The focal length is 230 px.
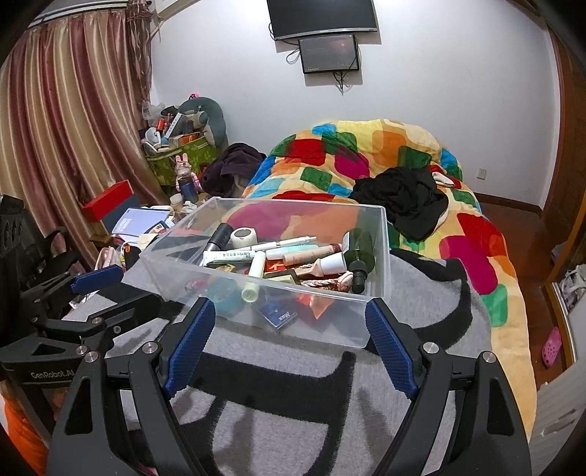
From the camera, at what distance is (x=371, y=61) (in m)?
1.103

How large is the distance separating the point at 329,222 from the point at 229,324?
0.588 ft

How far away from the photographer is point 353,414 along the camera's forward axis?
0.135m

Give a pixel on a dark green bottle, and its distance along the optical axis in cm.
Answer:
(361, 252), 24.7 cm

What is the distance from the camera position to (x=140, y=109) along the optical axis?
1.495 m

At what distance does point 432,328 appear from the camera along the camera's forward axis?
0.613 ft

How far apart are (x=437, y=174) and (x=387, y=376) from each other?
753 millimetres

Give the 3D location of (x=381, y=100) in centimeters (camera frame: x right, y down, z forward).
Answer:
(66.2, -101.8, 128.0)

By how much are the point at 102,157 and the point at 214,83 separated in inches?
43.22

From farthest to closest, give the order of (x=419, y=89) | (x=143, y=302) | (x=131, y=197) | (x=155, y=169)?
(x=155, y=169) → (x=419, y=89) → (x=131, y=197) → (x=143, y=302)

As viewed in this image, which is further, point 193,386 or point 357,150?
point 357,150

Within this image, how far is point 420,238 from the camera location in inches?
19.85

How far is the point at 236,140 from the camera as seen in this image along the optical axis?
1812mm

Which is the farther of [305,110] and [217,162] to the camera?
[305,110]

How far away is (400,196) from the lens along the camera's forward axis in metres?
0.590

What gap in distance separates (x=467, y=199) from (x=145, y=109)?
2406mm

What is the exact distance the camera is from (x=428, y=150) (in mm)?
709

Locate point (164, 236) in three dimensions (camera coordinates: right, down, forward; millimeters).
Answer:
(-152, -8, 251)
